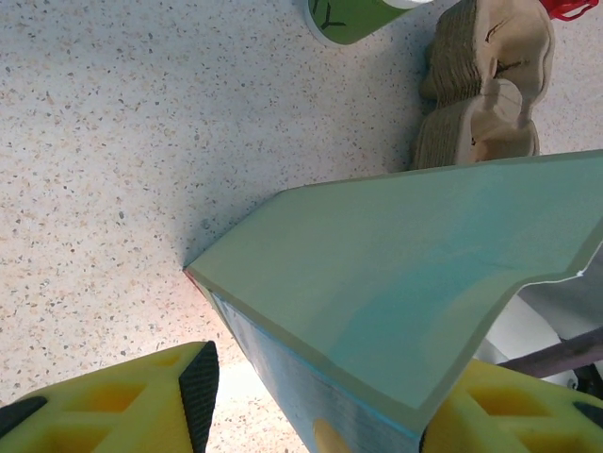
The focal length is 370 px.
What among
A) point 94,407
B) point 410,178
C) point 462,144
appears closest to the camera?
point 94,407

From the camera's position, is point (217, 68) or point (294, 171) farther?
point (294, 171)

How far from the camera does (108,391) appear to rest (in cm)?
6.9

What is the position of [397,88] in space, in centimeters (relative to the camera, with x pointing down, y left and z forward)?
(-14.7, -10.2, 39.0)

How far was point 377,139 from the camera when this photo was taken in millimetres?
379

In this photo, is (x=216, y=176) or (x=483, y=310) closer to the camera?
(x=483, y=310)

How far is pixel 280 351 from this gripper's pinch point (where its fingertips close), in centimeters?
2.1

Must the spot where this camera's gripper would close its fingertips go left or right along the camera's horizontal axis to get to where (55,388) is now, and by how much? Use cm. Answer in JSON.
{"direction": "left", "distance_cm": 4.6}

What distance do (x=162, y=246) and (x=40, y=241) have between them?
82 millimetres

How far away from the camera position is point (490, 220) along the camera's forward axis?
4.11 inches

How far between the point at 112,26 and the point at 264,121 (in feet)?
0.44

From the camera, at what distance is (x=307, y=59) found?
13.53 inches

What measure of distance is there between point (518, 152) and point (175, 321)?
350 mm

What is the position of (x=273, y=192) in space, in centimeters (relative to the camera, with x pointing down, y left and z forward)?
(-3.0, 2.5, 33.0)

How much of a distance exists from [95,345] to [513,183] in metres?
0.29

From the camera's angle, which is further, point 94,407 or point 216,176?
point 216,176

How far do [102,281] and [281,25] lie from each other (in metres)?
0.27

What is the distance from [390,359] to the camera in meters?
0.08

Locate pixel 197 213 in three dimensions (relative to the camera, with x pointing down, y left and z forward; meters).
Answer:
(-0.010, 0.086, 0.302)

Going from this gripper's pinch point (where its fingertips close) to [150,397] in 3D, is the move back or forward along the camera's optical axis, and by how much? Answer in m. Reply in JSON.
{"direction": "back", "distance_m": 0.030}

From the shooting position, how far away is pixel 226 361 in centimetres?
31.3

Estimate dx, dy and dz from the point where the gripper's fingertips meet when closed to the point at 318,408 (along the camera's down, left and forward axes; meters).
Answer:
(0.015, -0.004, 0.007)

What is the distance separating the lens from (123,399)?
70 millimetres

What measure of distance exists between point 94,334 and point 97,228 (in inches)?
3.09

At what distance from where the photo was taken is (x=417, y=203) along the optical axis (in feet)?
0.46

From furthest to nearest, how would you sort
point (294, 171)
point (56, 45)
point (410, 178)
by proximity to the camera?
point (294, 171)
point (56, 45)
point (410, 178)

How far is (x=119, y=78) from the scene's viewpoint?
0.904 feet
